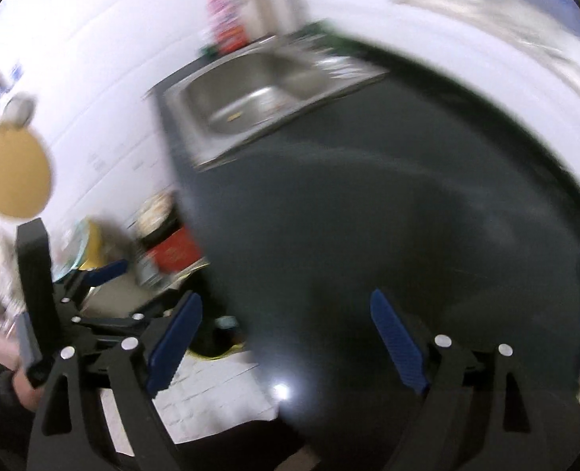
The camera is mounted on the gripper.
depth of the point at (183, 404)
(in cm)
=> 86.6 cm
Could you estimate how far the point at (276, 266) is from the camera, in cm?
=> 27.3 cm
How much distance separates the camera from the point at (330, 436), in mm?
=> 179 mm
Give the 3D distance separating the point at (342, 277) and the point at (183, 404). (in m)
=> 1.119 m
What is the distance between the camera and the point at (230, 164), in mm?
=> 361 mm
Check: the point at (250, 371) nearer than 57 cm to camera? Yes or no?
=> no
